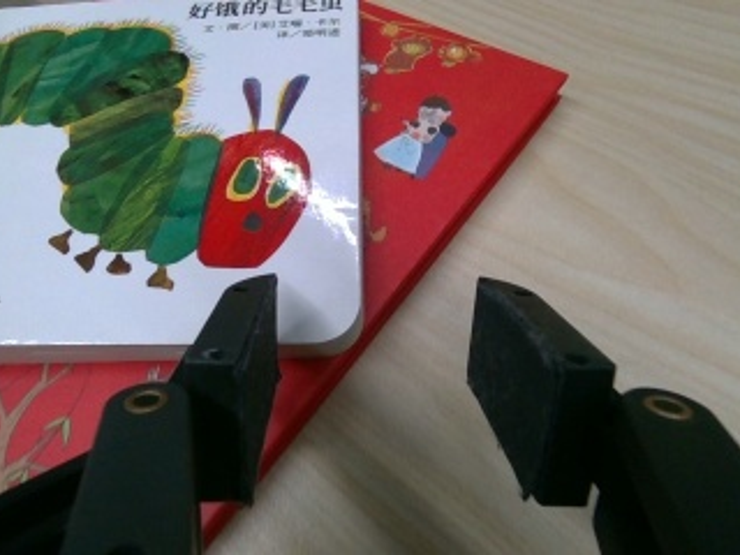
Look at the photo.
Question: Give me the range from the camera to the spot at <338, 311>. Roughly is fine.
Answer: 10 centimeters

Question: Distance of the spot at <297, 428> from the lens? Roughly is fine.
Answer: 11 centimeters

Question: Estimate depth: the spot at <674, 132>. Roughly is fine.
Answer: 16 centimeters

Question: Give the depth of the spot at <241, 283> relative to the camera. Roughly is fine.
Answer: 9 centimeters

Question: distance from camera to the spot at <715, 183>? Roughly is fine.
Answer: 15 centimeters

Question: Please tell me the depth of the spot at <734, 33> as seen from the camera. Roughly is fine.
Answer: 18 centimeters

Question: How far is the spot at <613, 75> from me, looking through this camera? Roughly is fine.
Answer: 17 centimeters

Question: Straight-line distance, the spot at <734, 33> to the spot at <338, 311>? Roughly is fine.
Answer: 17 centimeters

